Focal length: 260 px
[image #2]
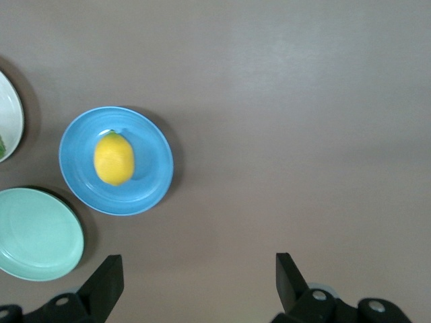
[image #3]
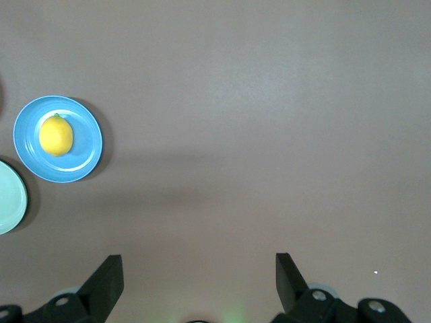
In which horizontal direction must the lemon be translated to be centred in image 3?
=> Right.
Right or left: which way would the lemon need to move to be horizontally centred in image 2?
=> Right.
